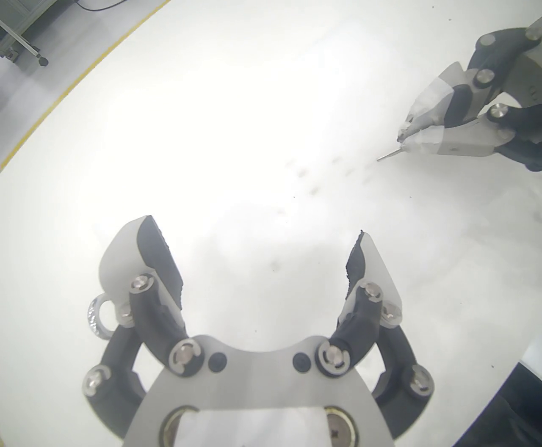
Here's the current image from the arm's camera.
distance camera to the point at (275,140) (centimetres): 35.0
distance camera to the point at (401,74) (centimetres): 34.9
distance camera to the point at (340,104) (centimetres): 35.2
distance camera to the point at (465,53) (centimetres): 33.9
